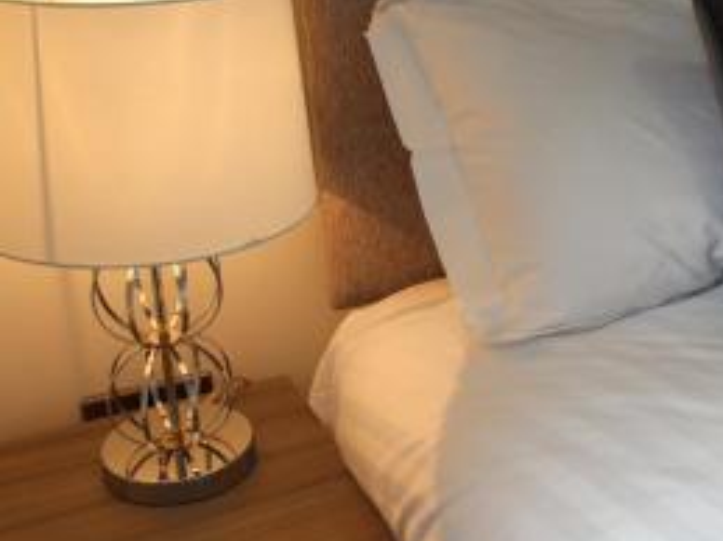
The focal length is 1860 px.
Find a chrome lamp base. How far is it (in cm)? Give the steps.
Pixel: (168, 391)
Edge pixels: (154, 266), (182, 503)
Size in pixels = sqrt((182 - 154)^2 + (503 - 266)^2) = 239 px
True size: about 21.5 cm
Depth = focal length * true size / size in pixels = 1860 * 21.5 / 239 = 167.3 cm
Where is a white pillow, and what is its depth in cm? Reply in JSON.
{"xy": [570, 121], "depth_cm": 164.9}
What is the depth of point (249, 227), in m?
1.521
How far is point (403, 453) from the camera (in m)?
1.603
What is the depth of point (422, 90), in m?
1.708
